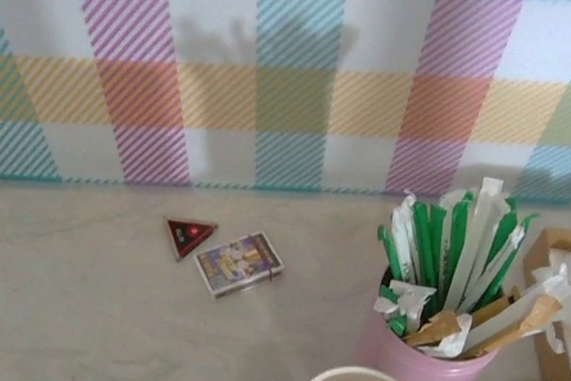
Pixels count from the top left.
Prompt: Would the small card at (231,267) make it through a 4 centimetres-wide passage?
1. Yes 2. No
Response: 2

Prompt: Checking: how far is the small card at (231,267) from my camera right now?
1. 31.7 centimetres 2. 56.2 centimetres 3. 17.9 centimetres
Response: 2

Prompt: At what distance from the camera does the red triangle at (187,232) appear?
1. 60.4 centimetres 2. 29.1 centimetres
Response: 1

